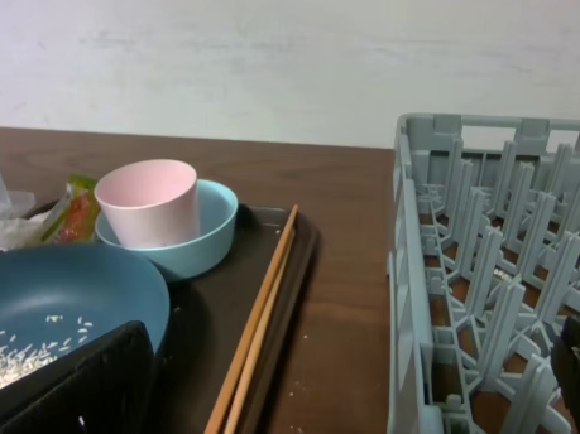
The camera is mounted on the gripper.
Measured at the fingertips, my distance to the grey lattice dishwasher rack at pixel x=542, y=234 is 283 mm.
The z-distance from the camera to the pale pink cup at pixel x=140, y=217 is 299 mm.
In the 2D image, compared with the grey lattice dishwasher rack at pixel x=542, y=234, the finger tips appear lower.
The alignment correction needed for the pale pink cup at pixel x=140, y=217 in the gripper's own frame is 152 mm to the left and 62 mm down.
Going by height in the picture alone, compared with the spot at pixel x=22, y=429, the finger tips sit higher.
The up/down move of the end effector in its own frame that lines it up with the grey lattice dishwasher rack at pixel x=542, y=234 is 87 mm down.
